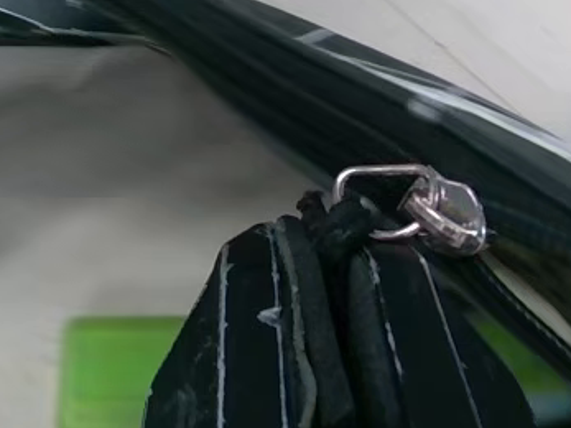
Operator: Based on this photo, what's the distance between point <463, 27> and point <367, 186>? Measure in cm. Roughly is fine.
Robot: 16 cm
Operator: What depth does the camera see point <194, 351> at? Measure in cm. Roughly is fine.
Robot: 7 cm
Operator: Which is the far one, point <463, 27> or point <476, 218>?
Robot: Point <463, 27>
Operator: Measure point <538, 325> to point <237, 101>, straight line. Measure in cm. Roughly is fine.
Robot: 6 cm
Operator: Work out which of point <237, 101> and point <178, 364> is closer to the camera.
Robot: Point <178, 364>
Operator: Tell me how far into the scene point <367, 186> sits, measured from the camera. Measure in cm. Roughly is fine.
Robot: 10 cm
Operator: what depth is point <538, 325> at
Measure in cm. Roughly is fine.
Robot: 9 cm
